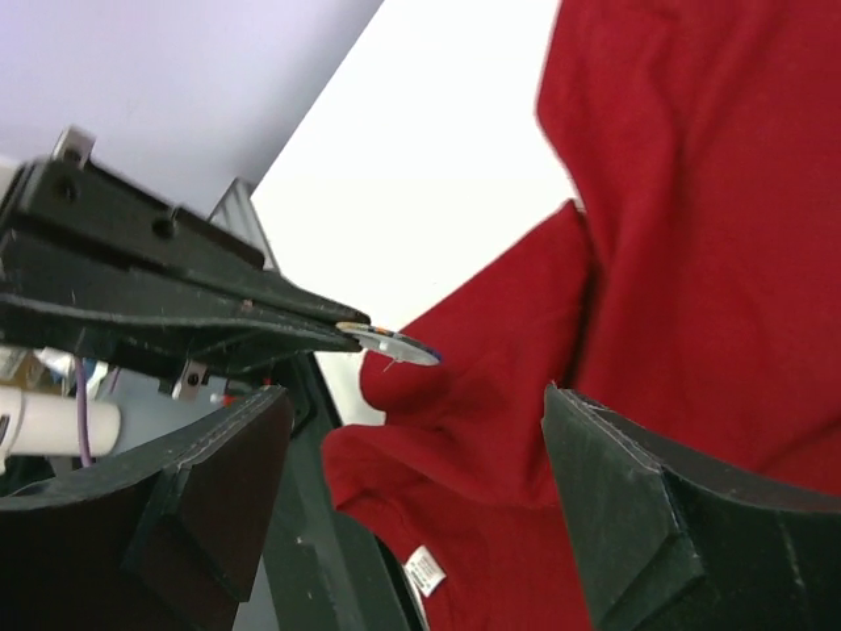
- Tell me the distance from the viewpoint to the red cloth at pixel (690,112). Report lengths in millimetres. A rough figure will do.
- 313 mm
- Please report the distance between the lens and the shirt label. Report lengths in millimetres. A rough figure will do.
- 344 mm
- By how much, and which way, is the red cloth off to the side of the gripper (millimetres)? A rough figure will do.
- right: 169 mm
- Which way is the shirt label from the fingertips, left or right, and how far (millimetres)? A rough figure will do.
- right: 8 mm
